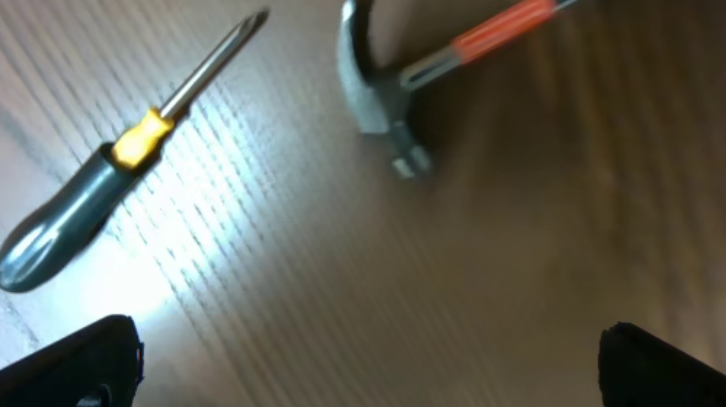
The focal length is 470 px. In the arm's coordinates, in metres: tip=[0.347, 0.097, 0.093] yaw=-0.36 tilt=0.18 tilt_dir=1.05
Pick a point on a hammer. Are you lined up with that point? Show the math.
Hammer: at (379, 90)
Where the gripper would land: (362, 195)
Error right in the picture ≈ 0.006 m
Error up in the picture ≈ 0.044 m
Picture right, in the arm's axes = (cos(yaw), sin(yaw)) = (cos(-0.36), sin(-0.36)) = (0.936, -0.352)
Picture up, in the arm's axes = (-sin(yaw), cos(yaw)) = (0.352, 0.936)
Move = error right × picture right + error up × picture up = 0.006 × (0.936, -0.352) + 0.044 × (0.352, 0.936) = (0.021, 0.039) m
Target = tip + move = (0.347, 0.097) + (0.021, 0.039) = (0.368, 0.136) m
Distance to move = √(0.021² + 0.039²) = 0.044 m
Lined up (within 0.02 m)? 0.044 ≥ 0.02, so no
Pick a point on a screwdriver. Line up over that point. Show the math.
Screwdriver: at (56, 231)
Where the gripper would land: (362, 195)
Error right in the picture ≈ -0.119 m
Error up in the picture ≈ -0.011 m
Picture right, in the arm's axes = (cos(yaw), sin(yaw)) = (cos(-0.36), sin(-0.36)) = (0.936, -0.352)
Picture up, in the arm's axes = (-sin(yaw), cos(yaw)) = (0.352, 0.936)
Move = error right × picture right + error up × picture up = -0.119 × (0.936, -0.352) + (-0.011) × (0.352, 0.936) = (-0.115, 0.032) m
Target = tip + move = (0.347, 0.097) + (-0.115, 0.032) = (0.232, 0.129) m
Distance to move = √((-0.115)² + 0.032²) = 0.119 m
Lined up before moving (within 0.02 m)? 0.119 ≥ 0.02, so no
